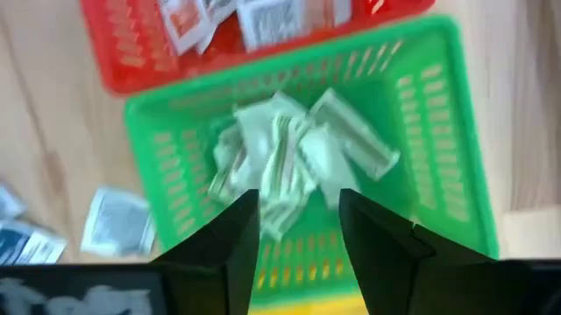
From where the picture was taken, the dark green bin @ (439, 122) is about 5in away.
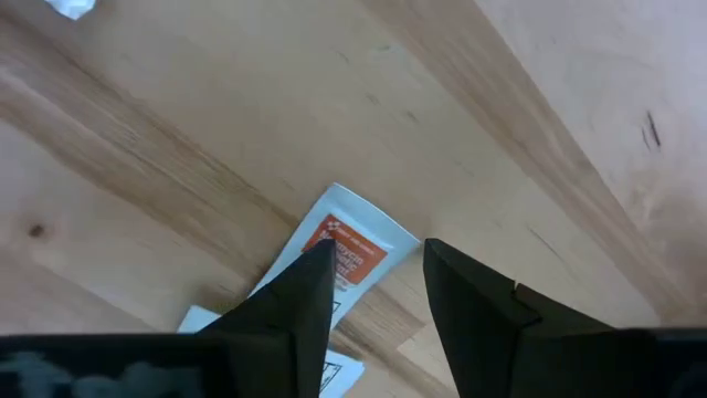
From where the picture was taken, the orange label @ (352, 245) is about 4in away.
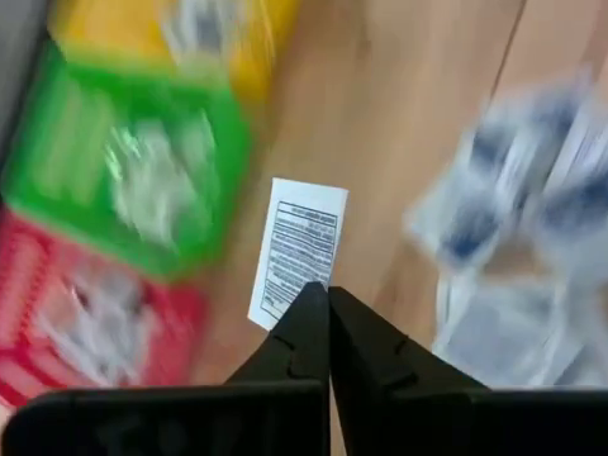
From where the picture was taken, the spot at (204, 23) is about 11in away.
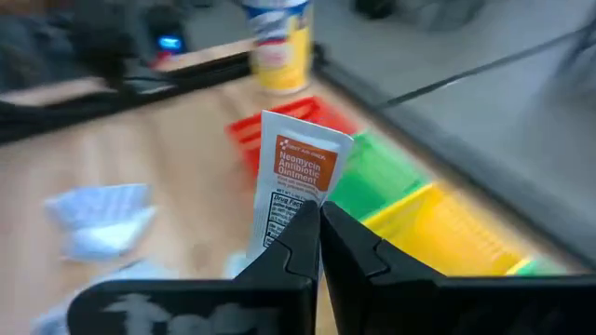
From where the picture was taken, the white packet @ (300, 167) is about 4in away.
